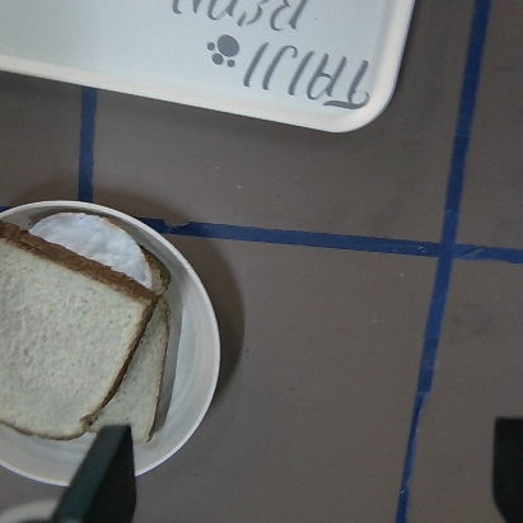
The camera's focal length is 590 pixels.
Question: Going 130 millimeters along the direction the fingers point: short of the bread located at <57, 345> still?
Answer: yes

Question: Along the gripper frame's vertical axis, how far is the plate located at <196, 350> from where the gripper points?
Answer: The TCP, moving up or down in the tool frame to center on the plate located at <196, 350>, needs to go 58 millimeters down.

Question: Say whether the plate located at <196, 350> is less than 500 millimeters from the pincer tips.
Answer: yes

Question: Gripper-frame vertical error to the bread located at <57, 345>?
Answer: The TCP, moving up or down in the gripper's own frame to center on the bread located at <57, 345>, needs to go 45 millimeters down.

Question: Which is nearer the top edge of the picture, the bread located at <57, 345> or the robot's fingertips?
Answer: The bread located at <57, 345> is closer to the top edge than the robot's fingertips.

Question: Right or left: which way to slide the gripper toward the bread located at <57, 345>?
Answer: Relative to the gripper, the bread located at <57, 345> is on the left.

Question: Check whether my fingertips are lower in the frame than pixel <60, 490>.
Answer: No.

